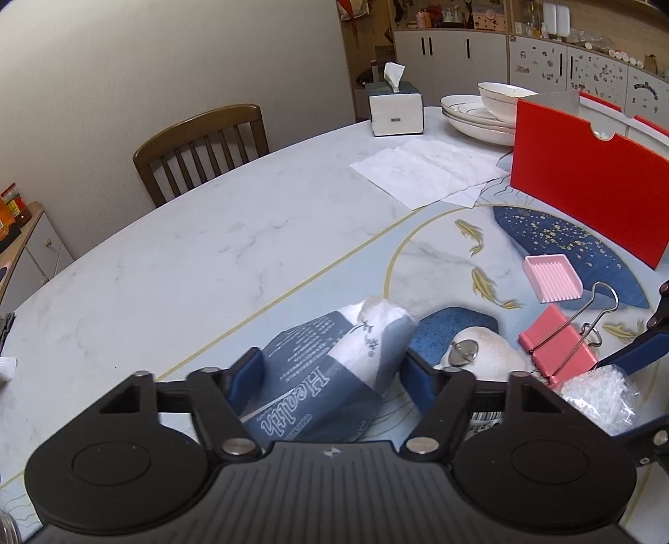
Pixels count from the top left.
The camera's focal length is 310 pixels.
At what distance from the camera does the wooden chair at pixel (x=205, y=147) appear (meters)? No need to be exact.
Somewhere near 0.95 m.
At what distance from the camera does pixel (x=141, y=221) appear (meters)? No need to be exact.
Somewhere near 0.40 m.
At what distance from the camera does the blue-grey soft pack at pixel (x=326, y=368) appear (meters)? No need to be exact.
Somewhere near 0.11 m.
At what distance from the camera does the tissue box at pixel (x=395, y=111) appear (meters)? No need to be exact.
Somewhere near 0.44 m.
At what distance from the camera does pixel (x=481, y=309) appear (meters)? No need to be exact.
Somewhere near 0.20 m.
